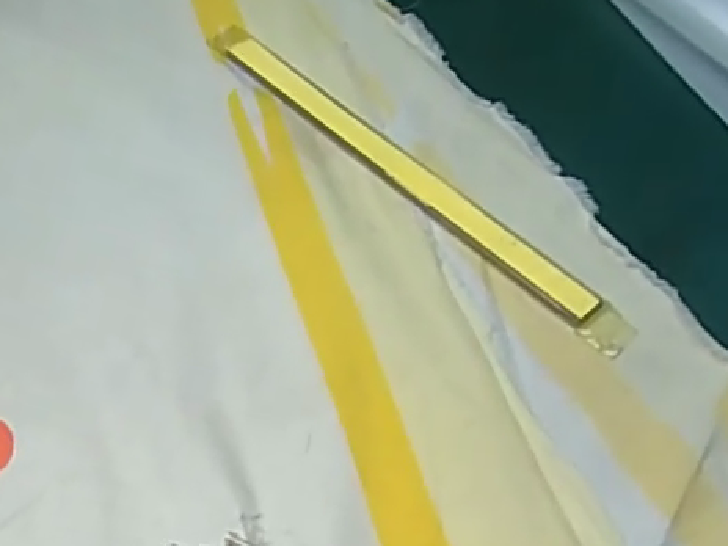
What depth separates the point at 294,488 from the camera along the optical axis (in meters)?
0.254

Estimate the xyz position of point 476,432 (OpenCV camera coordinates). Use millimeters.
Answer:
(33, 47, 258)

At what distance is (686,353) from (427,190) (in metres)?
0.102

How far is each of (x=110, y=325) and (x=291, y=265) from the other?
0.062 metres

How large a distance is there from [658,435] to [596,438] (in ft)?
0.057

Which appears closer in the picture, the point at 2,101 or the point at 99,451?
the point at 99,451

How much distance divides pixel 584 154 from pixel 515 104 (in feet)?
0.112

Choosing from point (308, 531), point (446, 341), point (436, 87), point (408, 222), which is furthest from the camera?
point (436, 87)

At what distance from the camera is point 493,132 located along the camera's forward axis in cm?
32.8

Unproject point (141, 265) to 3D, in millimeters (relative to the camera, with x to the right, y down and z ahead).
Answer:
(-76, -2, 307)

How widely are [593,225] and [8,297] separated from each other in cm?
19.9

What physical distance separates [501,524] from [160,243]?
0.151m

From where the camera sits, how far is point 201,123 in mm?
338

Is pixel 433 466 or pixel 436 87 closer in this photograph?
pixel 433 466

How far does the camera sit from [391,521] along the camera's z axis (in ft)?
0.805

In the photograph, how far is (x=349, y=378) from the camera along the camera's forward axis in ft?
0.885

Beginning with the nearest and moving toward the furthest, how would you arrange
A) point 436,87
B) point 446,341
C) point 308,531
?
point 308,531
point 446,341
point 436,87

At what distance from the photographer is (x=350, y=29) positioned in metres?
0.364

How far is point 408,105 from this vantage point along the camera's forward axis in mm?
338

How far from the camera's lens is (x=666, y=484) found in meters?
0.243

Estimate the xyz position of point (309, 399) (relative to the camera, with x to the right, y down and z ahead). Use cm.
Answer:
(-1.6, 3.8, 26.8)

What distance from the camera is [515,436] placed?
0.842 ft
